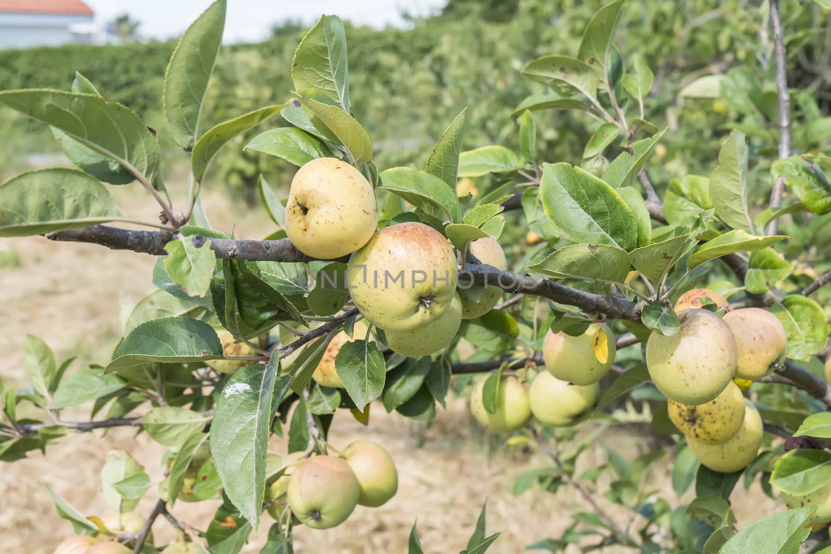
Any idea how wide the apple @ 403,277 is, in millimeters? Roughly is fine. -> about 66 millimeters
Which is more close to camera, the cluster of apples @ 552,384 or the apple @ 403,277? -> the apple
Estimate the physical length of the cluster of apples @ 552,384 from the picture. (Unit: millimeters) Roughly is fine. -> about 137 millimeters
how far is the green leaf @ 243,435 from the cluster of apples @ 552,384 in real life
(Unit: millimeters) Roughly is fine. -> about 362 millimeters
